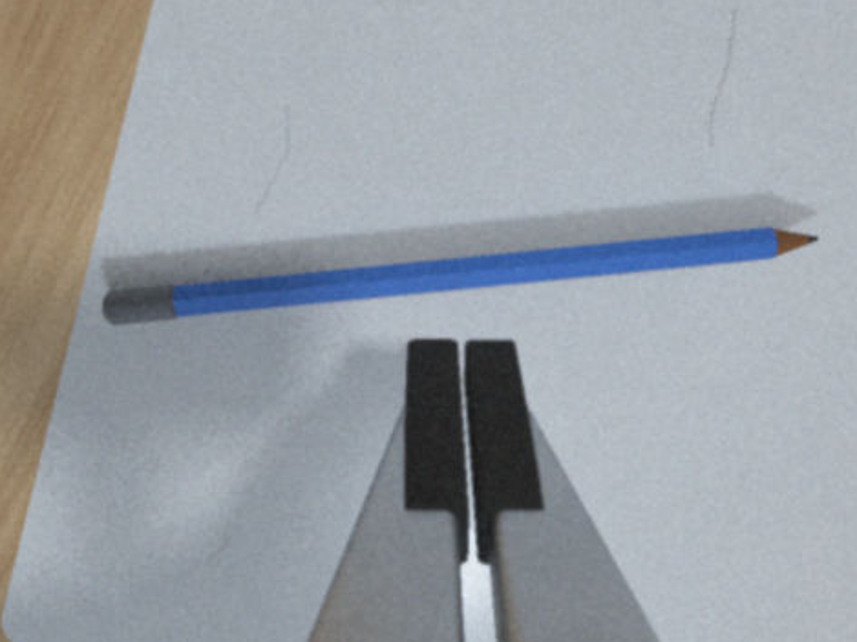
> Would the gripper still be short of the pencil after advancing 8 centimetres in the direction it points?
No
